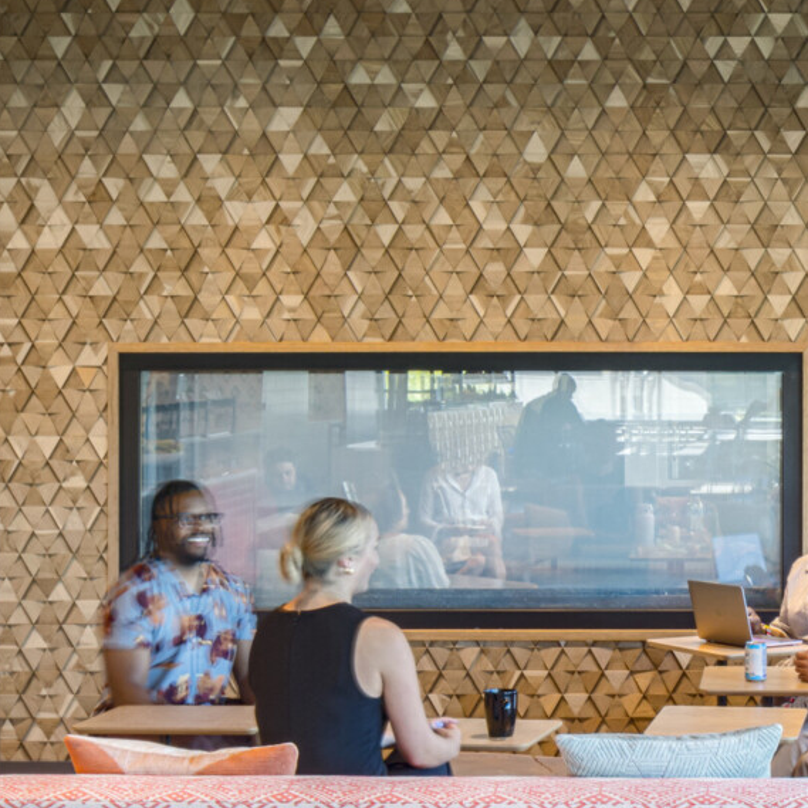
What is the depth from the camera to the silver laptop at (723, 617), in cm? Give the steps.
Edge pixels: (719, 583), (719, 643)
Physical size across the line of sight ≈ 20.4 cm
Apparent size = 643 - 583 = 60 px
Focal length ≈ 1950 px
Distance = focal length · physical size / apparent size = 1950 · 20.4 / 60 = 663.0 cm
